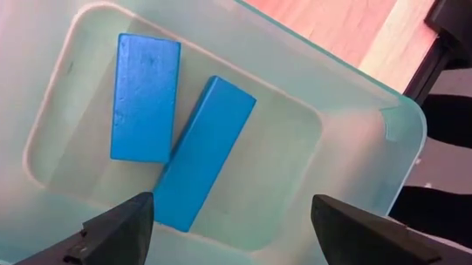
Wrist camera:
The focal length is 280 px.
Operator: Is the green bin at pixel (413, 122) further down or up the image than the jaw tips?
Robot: Up
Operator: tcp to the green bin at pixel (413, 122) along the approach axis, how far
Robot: 3.8 centimetres
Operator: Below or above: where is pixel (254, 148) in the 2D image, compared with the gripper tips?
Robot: Above
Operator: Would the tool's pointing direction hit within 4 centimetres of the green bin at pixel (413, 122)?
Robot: No
